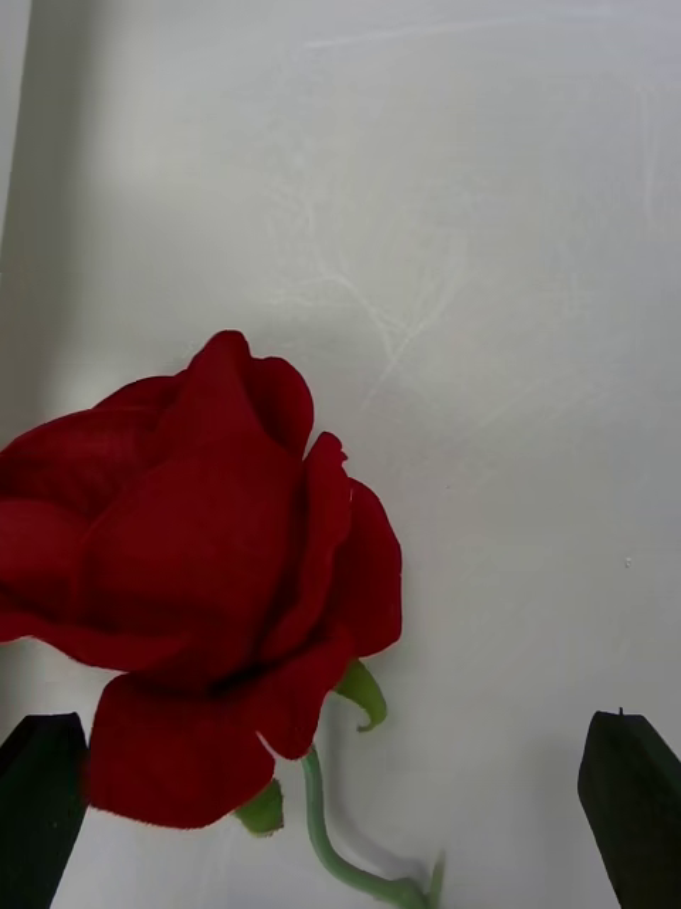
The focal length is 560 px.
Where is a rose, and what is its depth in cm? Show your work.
Position in the image: (197, 583)
Edges: (96, 406), (296, 759)
Size in the image = √((296 − 96)² + (759 − 406)²) = 406 px
Physical size ≈ 6.8 cm
Depth = focal length × physical size / size in the image = 560 × 6.8 / 406 = 9.4 cm
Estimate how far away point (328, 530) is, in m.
0.102
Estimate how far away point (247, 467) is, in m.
0.097
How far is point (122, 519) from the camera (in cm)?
8.6
